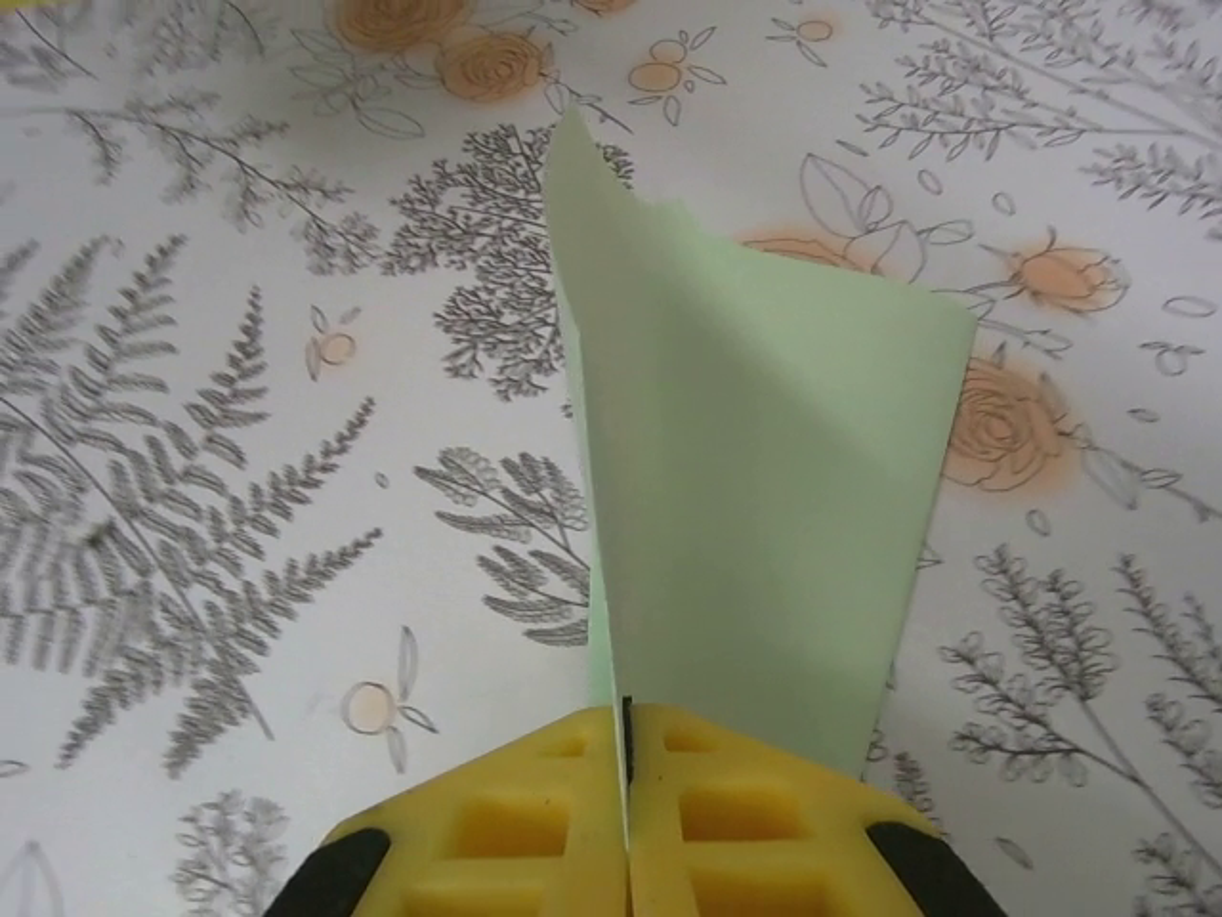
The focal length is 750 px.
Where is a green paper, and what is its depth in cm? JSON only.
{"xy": [766, 400], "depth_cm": 13.5}
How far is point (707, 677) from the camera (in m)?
0.116
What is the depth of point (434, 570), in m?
0.129
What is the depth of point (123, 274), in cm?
16.9
